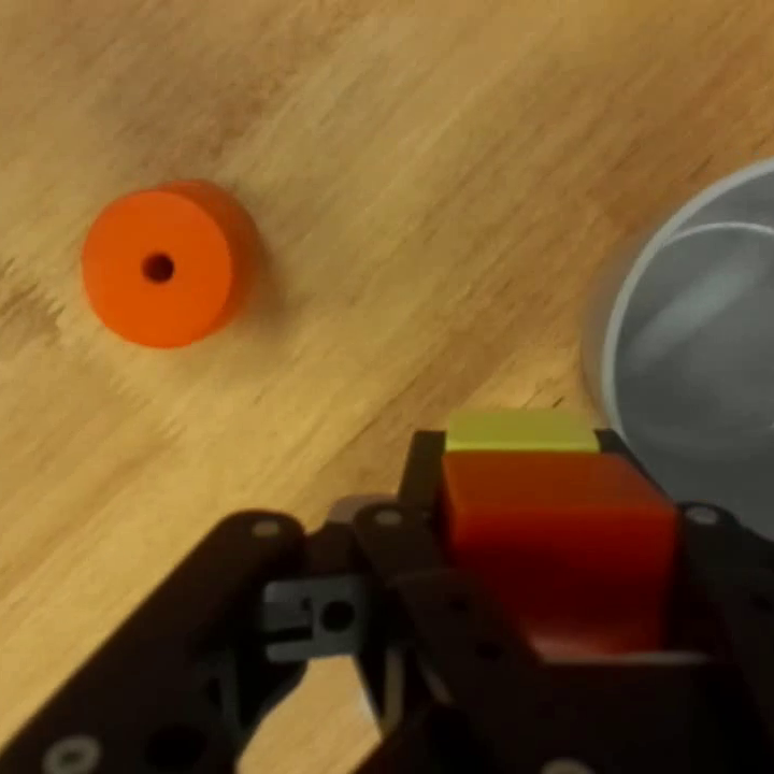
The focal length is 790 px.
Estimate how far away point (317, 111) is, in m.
0.22
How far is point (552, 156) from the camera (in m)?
0.22
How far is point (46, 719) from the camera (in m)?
0.08
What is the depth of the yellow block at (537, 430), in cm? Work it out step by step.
Physical size: about 2.9 cm
Opposite edges: (447, 429), (592, 431)
Size in pixels = sqrt((592 - 447)^2 + (431 - 429)^2) = 145 px
Distance from the camera = focal length * physical size / size in pixels = 790 * 2.9 / 145 = 15.8 cm
